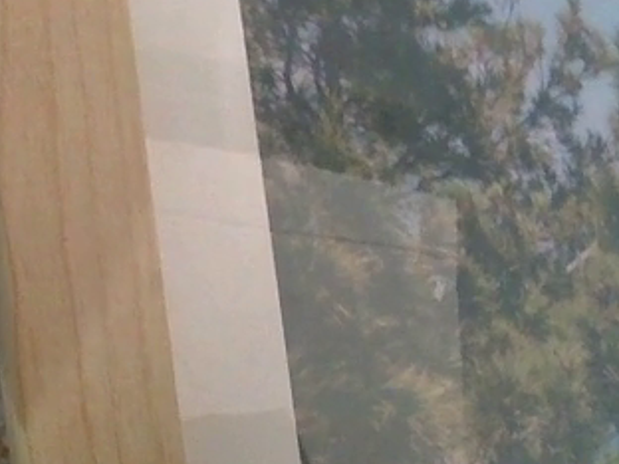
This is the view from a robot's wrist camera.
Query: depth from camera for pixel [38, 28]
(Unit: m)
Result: Around 0.095 m
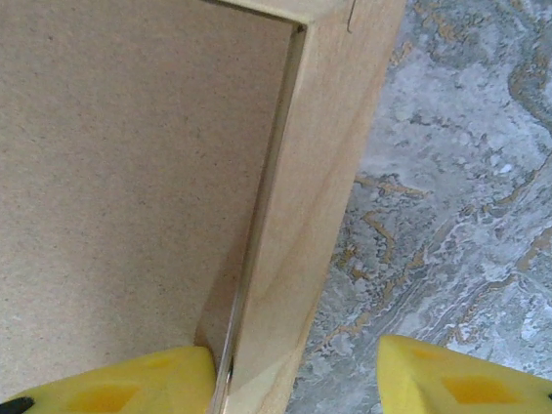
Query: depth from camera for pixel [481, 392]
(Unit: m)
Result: Around 0.070 m
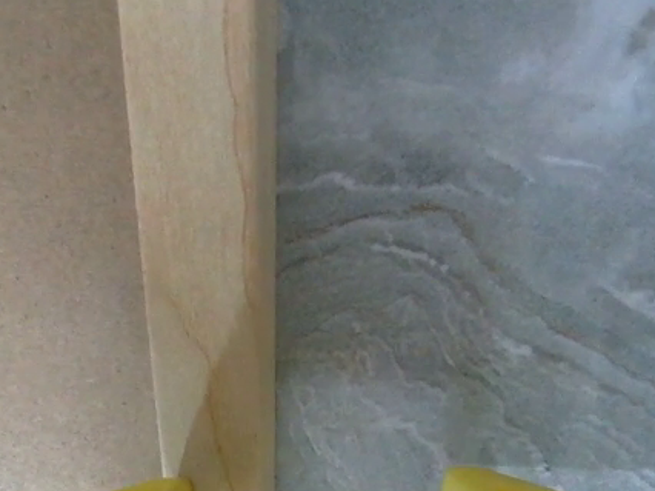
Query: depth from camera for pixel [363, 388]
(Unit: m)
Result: Around 0.097 m
